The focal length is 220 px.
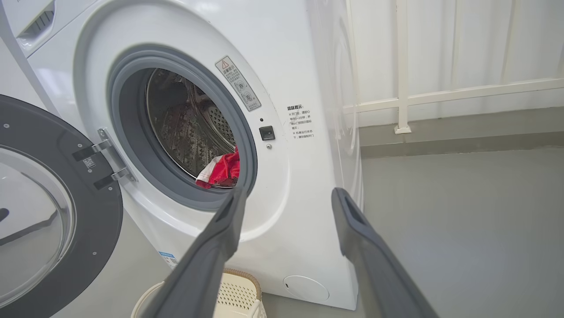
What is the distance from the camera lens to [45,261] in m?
0.367

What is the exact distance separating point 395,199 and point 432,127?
423 millimetres

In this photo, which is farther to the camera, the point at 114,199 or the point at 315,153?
the point at 114,199

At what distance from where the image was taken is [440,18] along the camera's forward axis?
2.433 ft

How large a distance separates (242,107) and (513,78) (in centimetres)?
104.6

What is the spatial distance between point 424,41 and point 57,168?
3.736 feet

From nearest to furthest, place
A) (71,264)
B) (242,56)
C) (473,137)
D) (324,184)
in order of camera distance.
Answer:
(242,56)
(324,184)
(71,264)
(473,137)

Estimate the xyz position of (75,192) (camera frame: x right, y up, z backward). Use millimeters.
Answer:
(-406, -71, -406)

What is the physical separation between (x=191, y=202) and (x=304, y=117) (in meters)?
0.343

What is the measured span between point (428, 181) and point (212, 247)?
2.918ft

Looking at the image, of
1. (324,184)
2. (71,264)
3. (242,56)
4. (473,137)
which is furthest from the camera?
(473,137)

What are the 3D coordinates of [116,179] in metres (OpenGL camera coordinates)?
(-0.368, -0.051, -0.468)

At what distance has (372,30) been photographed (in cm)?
81.5

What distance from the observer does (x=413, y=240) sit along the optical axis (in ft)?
1.914

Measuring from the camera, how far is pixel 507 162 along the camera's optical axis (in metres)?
0.730

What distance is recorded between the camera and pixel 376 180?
84.0 centimetres

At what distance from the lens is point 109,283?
28.53 inches

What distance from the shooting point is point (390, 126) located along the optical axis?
3.290 ft

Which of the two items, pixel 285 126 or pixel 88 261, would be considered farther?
pixel 88 261

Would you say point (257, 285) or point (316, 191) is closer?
point (316, 191)

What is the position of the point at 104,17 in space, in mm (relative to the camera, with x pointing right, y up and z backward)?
(-266, 209, -307)

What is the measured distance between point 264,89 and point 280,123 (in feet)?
0.167

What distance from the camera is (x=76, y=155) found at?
40.6cm
